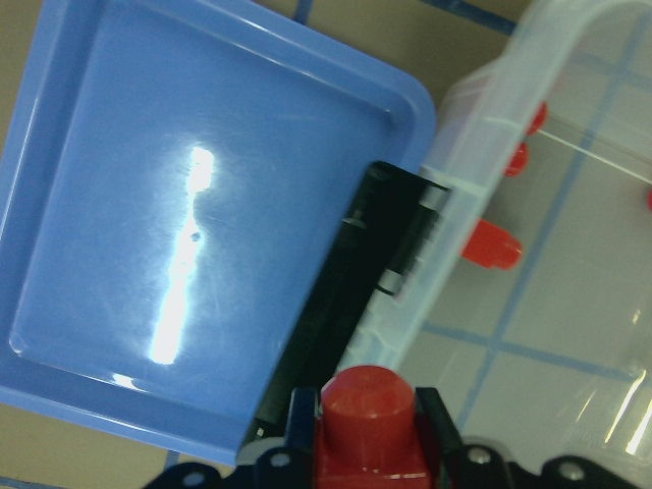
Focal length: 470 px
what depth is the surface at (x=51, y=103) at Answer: 30.9 centimeters
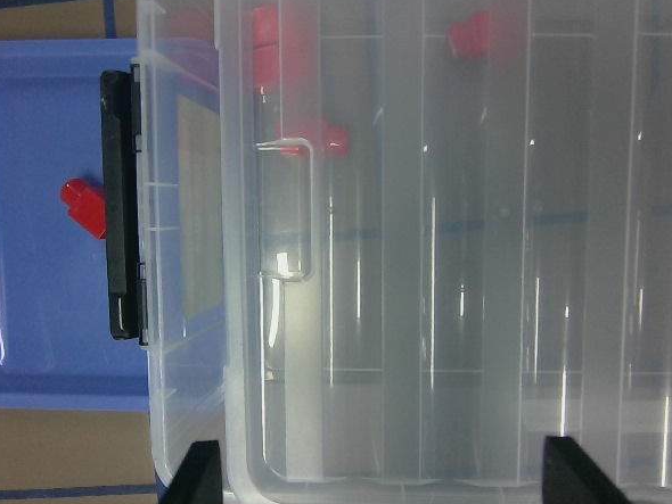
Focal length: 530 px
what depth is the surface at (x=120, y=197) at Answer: 33.4 centimeters
